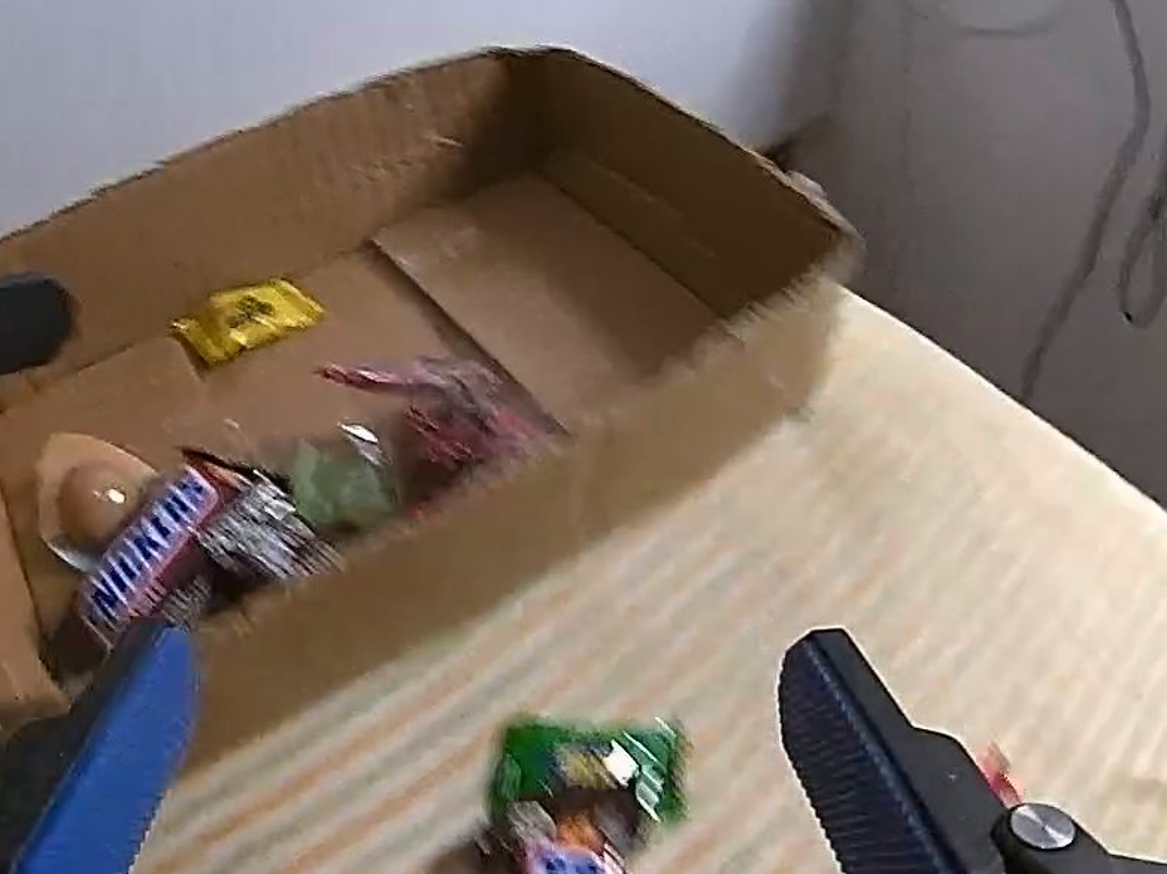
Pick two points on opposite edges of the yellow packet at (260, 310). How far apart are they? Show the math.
Physical size: about 4.7 cm
Edge pixels: (184, 342), (304, 293)
Size in pixels = sqrt((304 - 184)^2 + (342 - 293)^2) = 130 px
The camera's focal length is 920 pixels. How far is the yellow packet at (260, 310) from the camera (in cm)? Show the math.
Depth = focal length * physical size / size in pixels = 920 * 4.7 / 130 = 33.3 cm
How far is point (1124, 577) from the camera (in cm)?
22.3
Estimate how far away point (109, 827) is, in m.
0.081
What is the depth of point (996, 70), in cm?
50.9
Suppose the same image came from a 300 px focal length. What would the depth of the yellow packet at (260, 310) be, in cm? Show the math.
Depth = focal length * physical size / size in pixels = 300 * 4.7 / 130 = 10.8 cm
